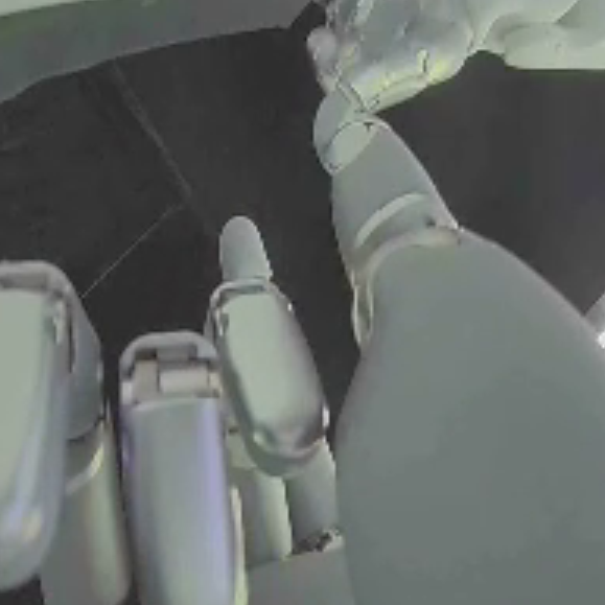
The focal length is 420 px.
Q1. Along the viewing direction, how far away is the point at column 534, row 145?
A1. 94.3 centimetres.

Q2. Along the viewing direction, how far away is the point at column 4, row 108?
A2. 66.2 centimetres.

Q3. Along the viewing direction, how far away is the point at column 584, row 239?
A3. 103.6 centimetres.

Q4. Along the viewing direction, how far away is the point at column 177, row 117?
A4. 86.8 centimetres.

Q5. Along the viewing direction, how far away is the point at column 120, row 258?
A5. 79.7 centimetres.

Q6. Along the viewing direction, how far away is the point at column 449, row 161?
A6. 96.4 centimetres.

